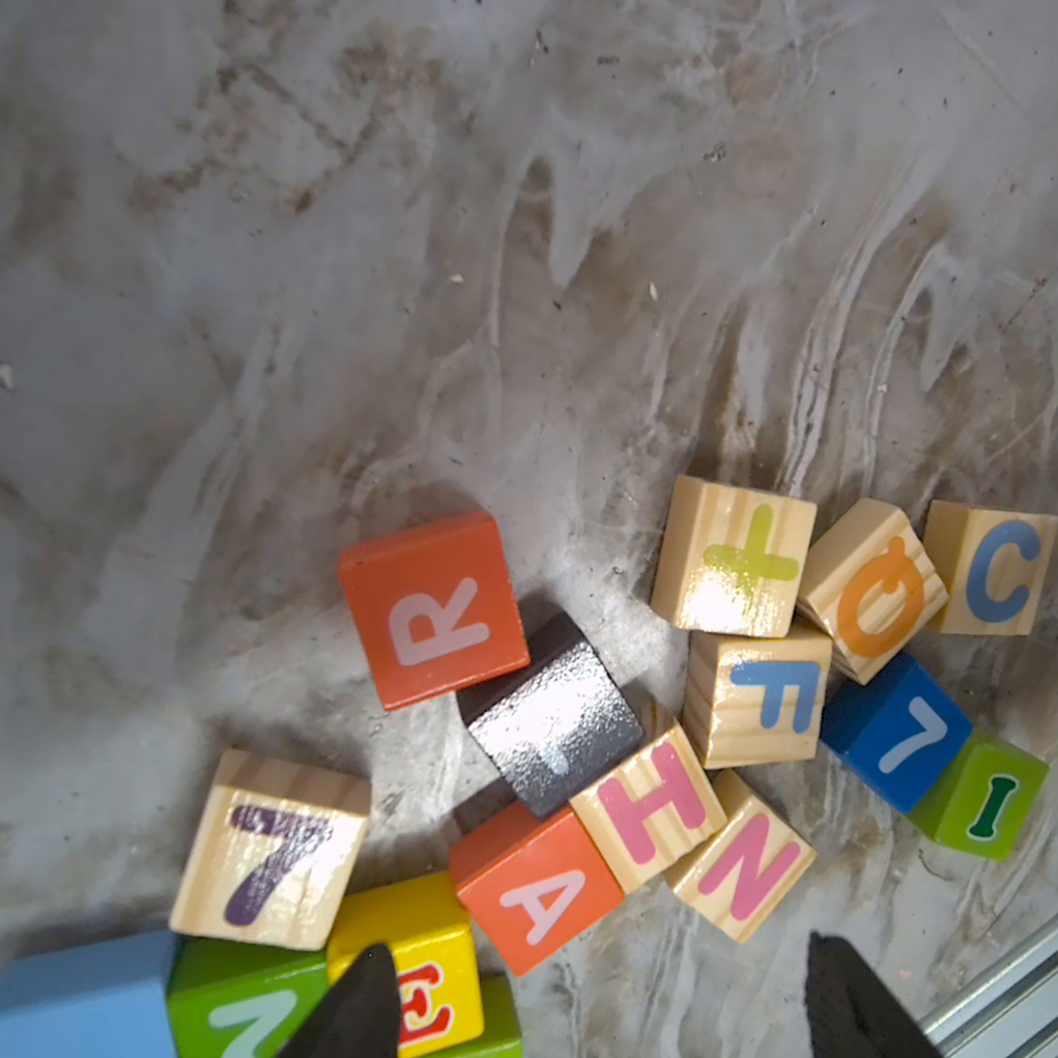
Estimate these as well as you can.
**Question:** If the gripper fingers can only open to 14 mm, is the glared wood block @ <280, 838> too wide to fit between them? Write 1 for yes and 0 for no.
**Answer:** 1

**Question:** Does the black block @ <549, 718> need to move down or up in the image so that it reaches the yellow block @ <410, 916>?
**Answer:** down

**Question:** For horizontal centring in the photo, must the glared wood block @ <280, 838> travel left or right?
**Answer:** right

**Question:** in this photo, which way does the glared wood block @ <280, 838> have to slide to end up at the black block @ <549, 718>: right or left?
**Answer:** right

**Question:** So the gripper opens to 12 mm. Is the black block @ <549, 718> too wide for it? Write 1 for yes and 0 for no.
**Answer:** 1

